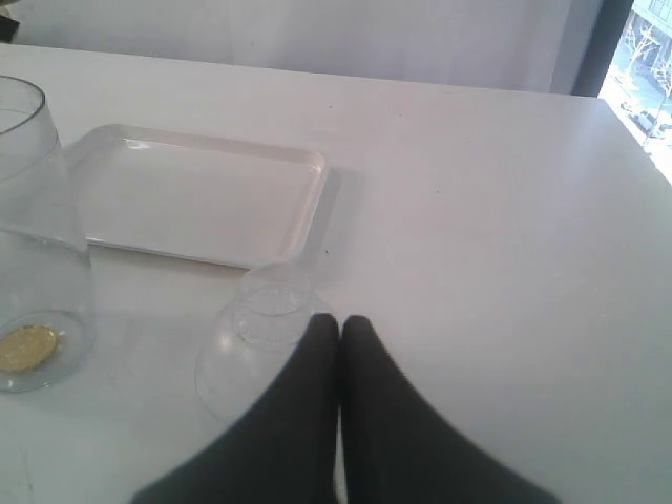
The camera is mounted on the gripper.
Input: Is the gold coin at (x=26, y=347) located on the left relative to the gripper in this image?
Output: yes
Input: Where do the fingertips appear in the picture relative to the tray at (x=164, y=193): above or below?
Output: In the picture, the fingertips are below the tray at (x=164, y=193).
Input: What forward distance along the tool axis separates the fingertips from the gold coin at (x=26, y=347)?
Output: About 14.4 cm along the axis.
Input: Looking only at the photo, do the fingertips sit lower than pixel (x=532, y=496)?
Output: No.
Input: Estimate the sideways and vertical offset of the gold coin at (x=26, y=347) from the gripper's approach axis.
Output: The gripper should go 16.6 cm to the left and 8.4 cm down.
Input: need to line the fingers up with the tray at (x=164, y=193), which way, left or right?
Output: Left.
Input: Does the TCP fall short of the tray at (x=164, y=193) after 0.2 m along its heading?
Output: yes
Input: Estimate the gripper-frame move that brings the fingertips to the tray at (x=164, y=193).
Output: The TCP reaches the tray at (x=164, y=193) after a tool-frame translation of 14.9 cm to the left, 5.6 cm down and 34.5 cm forward.
